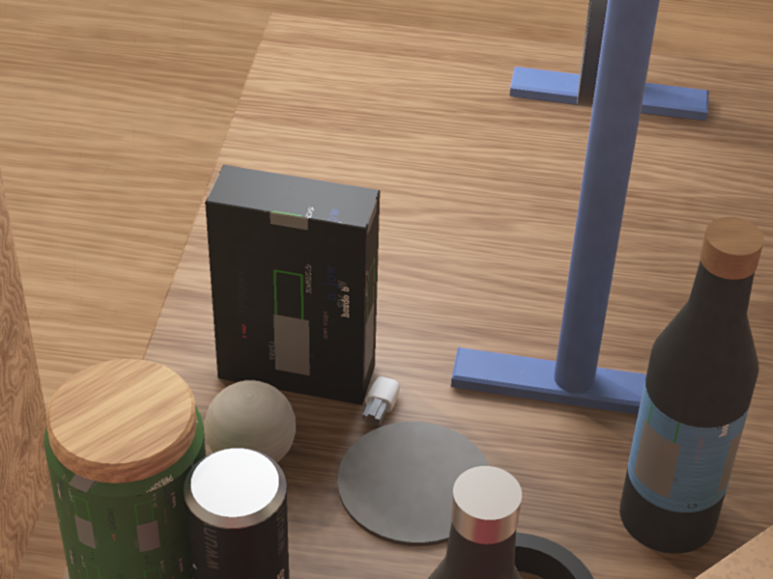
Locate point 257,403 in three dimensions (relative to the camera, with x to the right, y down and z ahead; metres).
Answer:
(-0.079, 0.070, 0.949)

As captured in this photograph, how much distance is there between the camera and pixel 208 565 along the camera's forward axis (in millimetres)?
816

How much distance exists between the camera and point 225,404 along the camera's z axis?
95.1cm

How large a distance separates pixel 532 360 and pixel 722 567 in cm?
25.8

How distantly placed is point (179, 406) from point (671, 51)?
186.9 cm

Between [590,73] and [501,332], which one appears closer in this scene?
[590,73]

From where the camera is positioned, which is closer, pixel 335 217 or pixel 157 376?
pixel 157 376

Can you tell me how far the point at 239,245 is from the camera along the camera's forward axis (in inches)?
37.40

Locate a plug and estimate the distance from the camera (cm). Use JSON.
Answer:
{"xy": [381, 399], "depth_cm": 101.2}

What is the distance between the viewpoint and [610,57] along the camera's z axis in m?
0.843

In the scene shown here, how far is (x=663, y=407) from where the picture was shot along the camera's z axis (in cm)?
86.9

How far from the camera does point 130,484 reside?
2.633ft

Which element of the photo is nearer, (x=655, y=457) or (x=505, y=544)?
(x=505, y=544)

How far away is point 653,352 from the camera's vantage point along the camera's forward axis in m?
0.869

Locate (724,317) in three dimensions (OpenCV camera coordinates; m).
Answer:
(0.179, 0.015, 0.825)

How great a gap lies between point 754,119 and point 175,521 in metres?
0.650

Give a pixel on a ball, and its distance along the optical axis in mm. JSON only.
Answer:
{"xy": [250, 420], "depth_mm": 944}

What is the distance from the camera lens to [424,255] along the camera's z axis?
1.133 meters

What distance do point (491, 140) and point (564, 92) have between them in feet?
0.263
